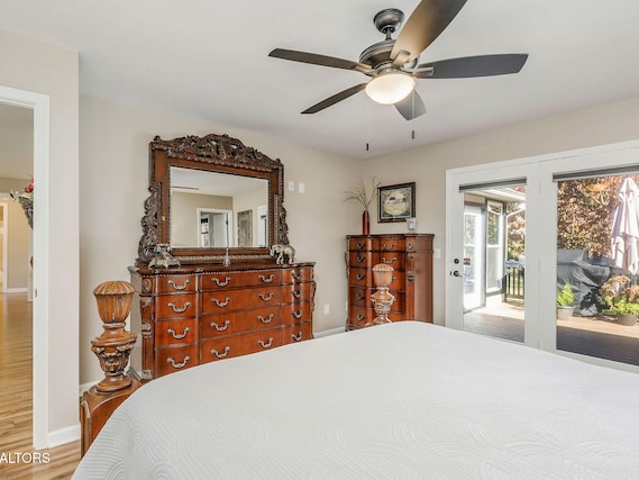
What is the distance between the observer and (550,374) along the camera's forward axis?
1191mm

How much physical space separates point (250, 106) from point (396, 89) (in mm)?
1617

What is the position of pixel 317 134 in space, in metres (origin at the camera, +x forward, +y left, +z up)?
(3.79, 0.03, 1.16)

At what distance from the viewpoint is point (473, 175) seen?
12.6 feet

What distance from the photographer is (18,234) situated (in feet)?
25.3

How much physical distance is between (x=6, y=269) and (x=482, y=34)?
999 cm

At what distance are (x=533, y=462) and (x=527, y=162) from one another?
11.2 feet

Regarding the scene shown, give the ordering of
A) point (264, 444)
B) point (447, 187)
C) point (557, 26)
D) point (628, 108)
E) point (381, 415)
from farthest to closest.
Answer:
1. point (447, 187)
2. point (628, 108)
3. point (557, 26)
4. point (381, 415)
5. point (264, 444)

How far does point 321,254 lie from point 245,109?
2.06 metres

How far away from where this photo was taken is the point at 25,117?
3334mm

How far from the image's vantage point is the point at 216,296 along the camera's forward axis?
2852mm

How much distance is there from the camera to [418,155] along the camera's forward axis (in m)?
4.31

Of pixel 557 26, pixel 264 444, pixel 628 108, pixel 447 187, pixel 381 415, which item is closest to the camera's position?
pixel 264 444

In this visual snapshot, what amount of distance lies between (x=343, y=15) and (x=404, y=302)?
291 cm

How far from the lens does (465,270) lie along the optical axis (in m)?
3.92

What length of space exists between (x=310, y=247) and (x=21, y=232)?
24.9 ft

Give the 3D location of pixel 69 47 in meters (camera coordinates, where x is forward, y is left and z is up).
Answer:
(2.05, 1.53, 1.17)

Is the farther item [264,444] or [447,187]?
[447,187]

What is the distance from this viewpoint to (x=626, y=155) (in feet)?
9.73

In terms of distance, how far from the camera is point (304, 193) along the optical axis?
426cm

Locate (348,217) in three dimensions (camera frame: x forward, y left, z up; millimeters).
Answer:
(4806, -401, 312)

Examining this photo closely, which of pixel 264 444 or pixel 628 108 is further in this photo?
pixel 628 108
